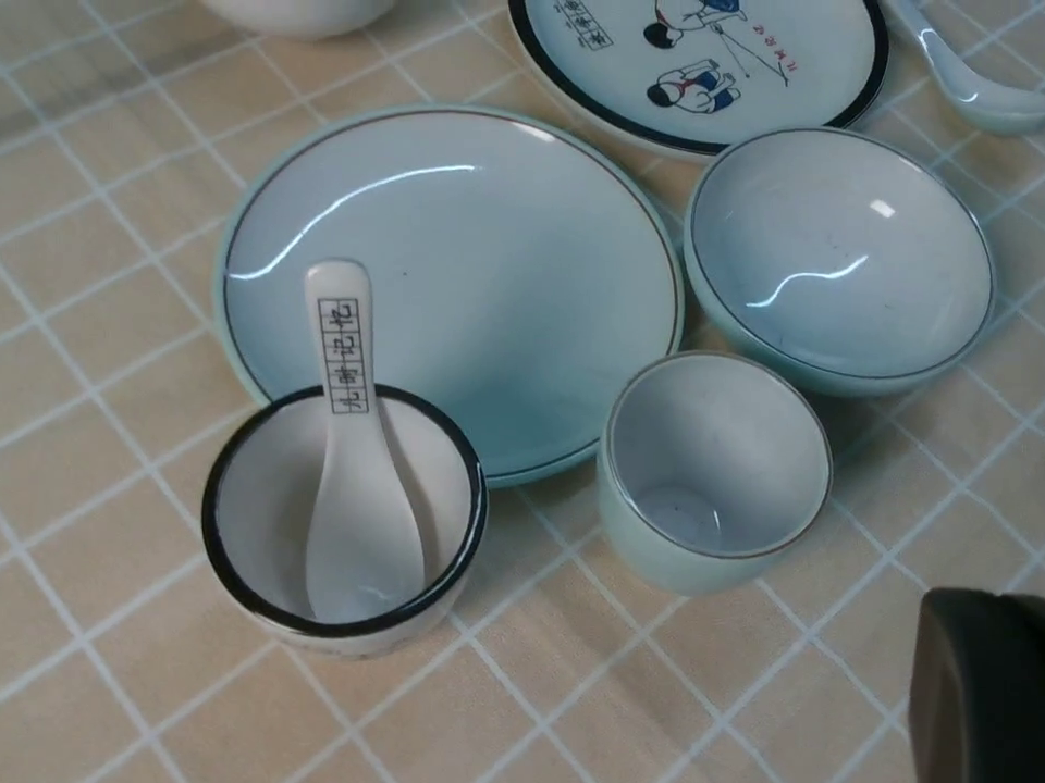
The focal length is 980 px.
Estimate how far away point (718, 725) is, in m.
0.339
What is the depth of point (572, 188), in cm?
43.0
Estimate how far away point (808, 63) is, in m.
0.502
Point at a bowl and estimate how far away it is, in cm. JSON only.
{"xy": [714, 463], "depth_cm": 36.4}
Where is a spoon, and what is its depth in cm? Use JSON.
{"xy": [366, 567], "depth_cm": 32.4}
